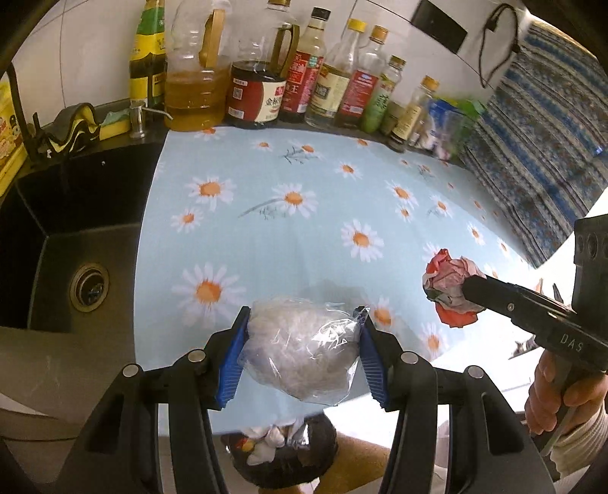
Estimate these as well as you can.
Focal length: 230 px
Say the depth of the spot at [374, 260].
A) 794 mm B) 273 mm C) 466 mm D) 1354 mm
B)
I'd like the distance from the camera to the spot at [472, 127].
A) 147 mm B) 1054 mm C) 546 mm D) 283 mm
C)
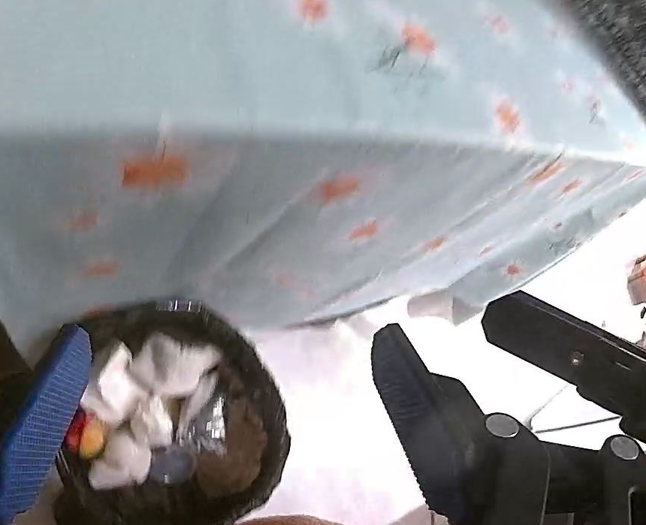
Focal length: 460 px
Say the depth of the spot at [24, 209].
A) 307 mm B) 156 mm C) 607 mm D) 1199 mm
B)
I'd like the distance from the camera to the spot at [255, 221].
A) 256 mm B) 395 mm
A)
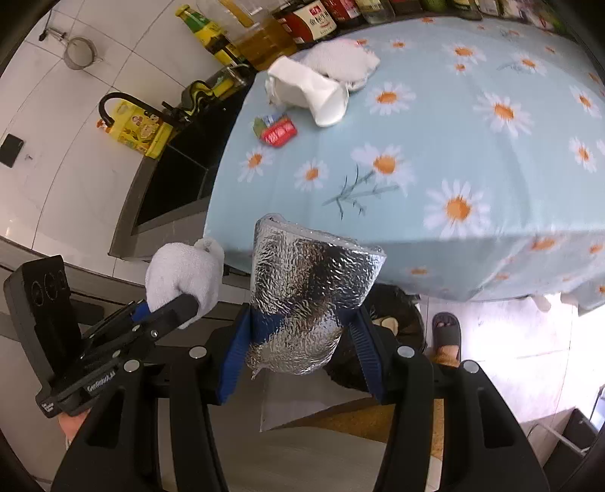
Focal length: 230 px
Say the depth of the spot at [381, 334].
A) 182 mm B) 89 mm
B)
I'd like the distance from the camera to the spot at [432, 327].
A) 825 mm B) 469 mm C) 2556 mm D) 1453 mm
A)
